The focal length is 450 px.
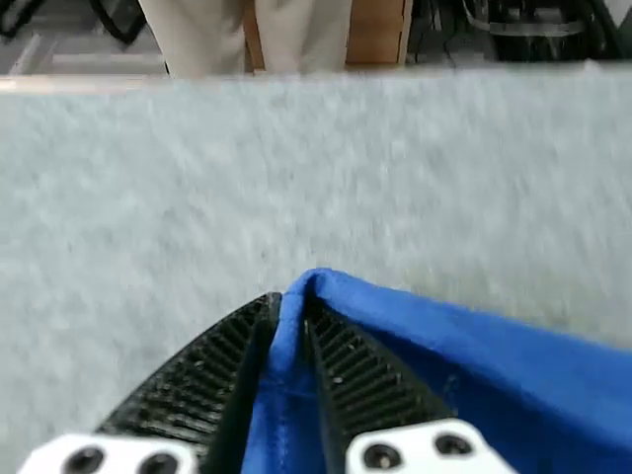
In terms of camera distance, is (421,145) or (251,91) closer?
(421,145)

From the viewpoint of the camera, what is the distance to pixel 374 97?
10.90 inches

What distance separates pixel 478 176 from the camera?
237 mm

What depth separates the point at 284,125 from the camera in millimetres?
276

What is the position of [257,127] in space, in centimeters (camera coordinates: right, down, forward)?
(-3.0, -6.4, 27.9)

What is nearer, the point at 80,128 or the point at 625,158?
the point at 625,158

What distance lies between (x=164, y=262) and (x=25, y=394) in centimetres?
8.7

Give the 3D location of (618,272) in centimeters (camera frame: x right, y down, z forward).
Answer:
(14.0, 1.8, 20.1)

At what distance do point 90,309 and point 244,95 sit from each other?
159mm

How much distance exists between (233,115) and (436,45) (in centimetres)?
96.6

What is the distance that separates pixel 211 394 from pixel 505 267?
0.539 ft

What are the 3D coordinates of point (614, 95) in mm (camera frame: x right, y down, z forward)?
(174, -76, 252)

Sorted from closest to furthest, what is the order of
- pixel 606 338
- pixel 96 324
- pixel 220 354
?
pixel 220 354 → pixel 606 338 → pixel 96 324

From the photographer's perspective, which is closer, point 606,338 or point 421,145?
point 606,338

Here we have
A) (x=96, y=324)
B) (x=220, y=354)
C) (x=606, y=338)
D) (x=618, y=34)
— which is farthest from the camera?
(x=618, y=34)

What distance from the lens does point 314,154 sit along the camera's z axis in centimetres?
26.2

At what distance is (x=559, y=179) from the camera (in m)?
0.230

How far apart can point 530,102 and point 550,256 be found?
0.099 m

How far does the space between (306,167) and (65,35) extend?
136.5 cm

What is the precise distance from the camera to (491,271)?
0.210m

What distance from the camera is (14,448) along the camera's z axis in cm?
19.8

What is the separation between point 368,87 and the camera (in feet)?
0.924

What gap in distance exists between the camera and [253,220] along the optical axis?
244 millimetres
